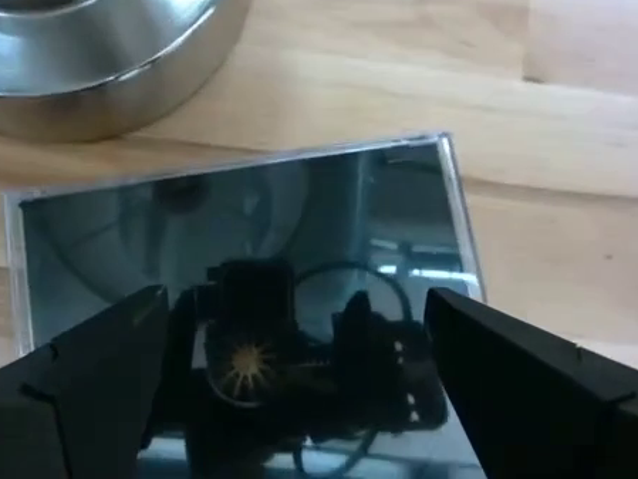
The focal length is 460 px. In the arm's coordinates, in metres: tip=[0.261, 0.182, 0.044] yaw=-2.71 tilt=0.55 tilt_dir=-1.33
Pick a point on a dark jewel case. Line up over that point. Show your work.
Dark jewel case: pixel (242, 272)
Spot straight below the gripper: (275, 309)
Offset right in the image ≈ -0.011 m
Offset up in the image ≈ 0.012 m
Image right, in the arm's axes = (cos(yaw), sin(yaw)) = (cos(-2.71), sin(-2.71)) = (-0.908, -0.418)
Image up, in the arm's axes = (-sin(yaw), cos(yaw)) = (0.418, -0.908)
Move = offset right × image right + offset up × image up = -0.011 × (-0.908, -0.418) + 0.012 × (0.418, -0.908) = (0.015, -0.006) m
Target = tip + move = (0.261, 0.182) + (0.015, -0.006) = (0.276, 0.176) m
Length of the move = √(0.015² + (-0.006)²) = 0.016 m
Lined up to begin with (within 0.02 m)? 0.016 < 0.02, so yes
